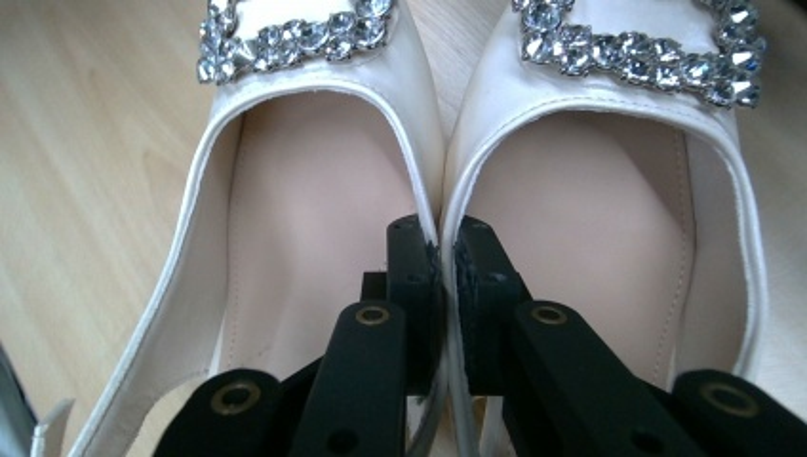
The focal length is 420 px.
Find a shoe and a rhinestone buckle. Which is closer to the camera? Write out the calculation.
Shoe: pixel (594, 166), depth ≈ 14.2 cm
Rhinestone buckle: pixel (648, 61), depth ≈ 8.7 cm
Comparison: 8.7 < 14.2
Closer: rhinestone buckle
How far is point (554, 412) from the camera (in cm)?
5.5
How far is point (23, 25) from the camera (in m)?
0.229
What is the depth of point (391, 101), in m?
0.107
